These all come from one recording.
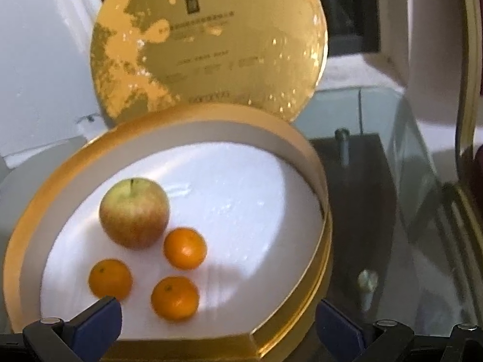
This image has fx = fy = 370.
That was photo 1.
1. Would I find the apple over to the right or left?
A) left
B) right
A)
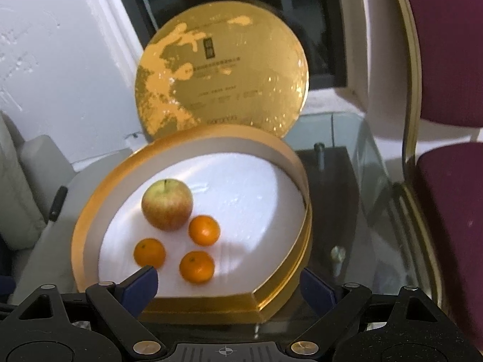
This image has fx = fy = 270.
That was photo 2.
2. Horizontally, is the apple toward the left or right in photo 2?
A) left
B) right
A)
